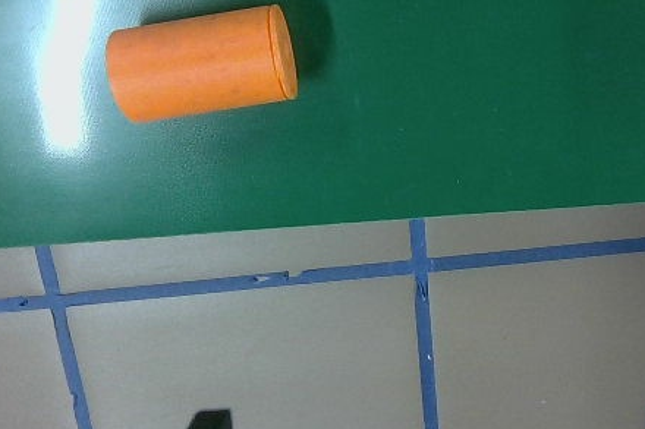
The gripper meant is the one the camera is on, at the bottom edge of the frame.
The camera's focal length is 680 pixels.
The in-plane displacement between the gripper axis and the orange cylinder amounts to eighty-six millimetres left and ninety-four millimetres up.
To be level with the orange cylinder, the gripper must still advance one hundred sixty-eight millimetres.
